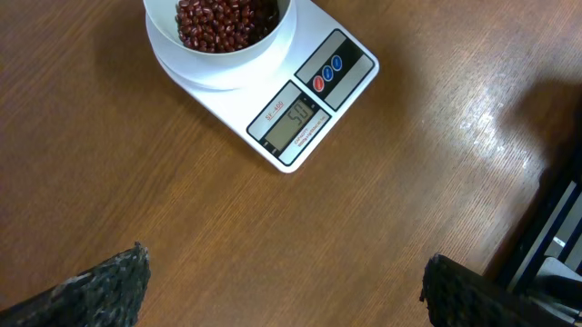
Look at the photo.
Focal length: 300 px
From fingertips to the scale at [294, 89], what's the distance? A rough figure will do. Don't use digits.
Two hundred twenty-three millimetres
